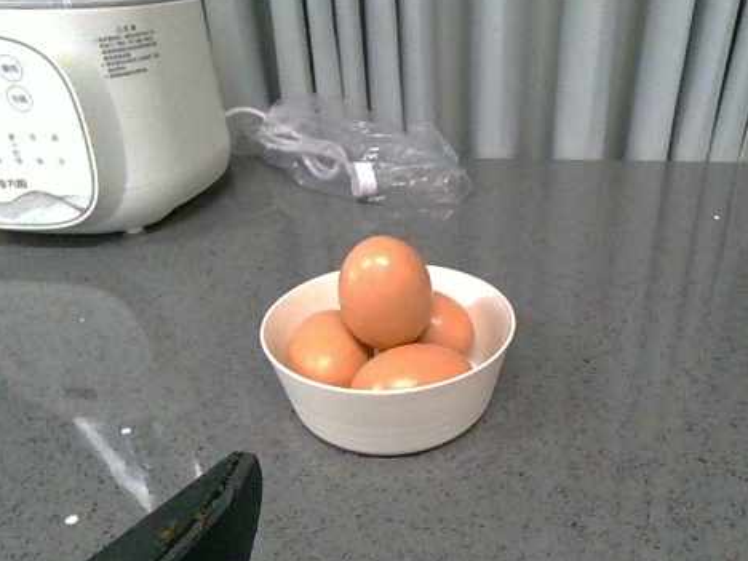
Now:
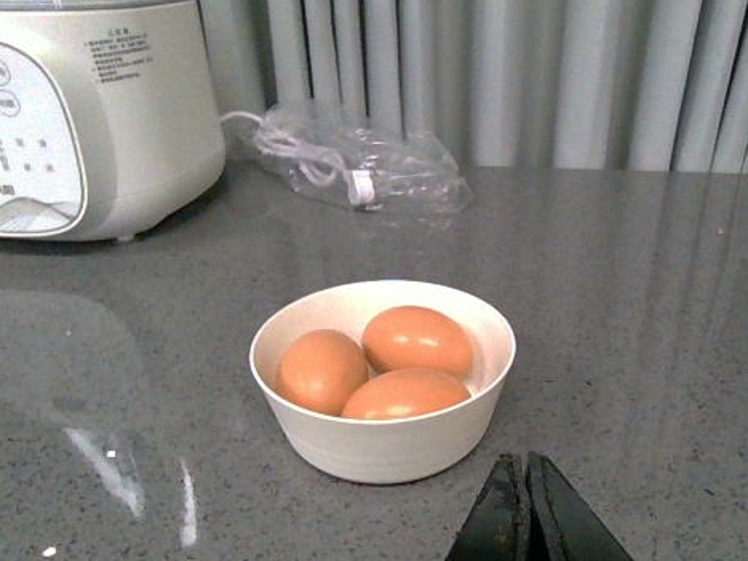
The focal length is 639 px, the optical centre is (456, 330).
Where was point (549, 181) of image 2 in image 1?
[548, 172]
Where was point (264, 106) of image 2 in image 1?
[267, 101]
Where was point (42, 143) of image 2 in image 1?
[54, 137]
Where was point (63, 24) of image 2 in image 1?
[73, 22]
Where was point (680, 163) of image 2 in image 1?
[677, 153]
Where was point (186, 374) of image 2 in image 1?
[196, 357]
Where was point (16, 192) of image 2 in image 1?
[29, 186]
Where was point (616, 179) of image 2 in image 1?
[614, 169]
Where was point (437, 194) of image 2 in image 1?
[438, 184]
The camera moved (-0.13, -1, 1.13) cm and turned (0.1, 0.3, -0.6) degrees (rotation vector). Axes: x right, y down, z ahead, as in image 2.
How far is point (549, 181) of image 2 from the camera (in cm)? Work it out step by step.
Match in image 1: (548, 172)
Lens distortion: small
With the camera's turn undone = (548, 172) rotated by (-0.1, -0.3, 0.6) degrees = (546, 174)
Parallax in y = 174 - 181 = -7 px, too small to triangulate
Depth by eye ≈ 65.0 cm
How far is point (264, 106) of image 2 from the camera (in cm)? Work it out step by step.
Match in image 1: (267, 101)
Lens distortion: small
With the camera's turn undone = (267, 101) rotated by (-0.1, -0.3, 0.6) degrees = (266, 100)
Parallax in y = 100 - 106 = -6 px, too small to triangulate
Depth by eye ≈ 68.3 cm
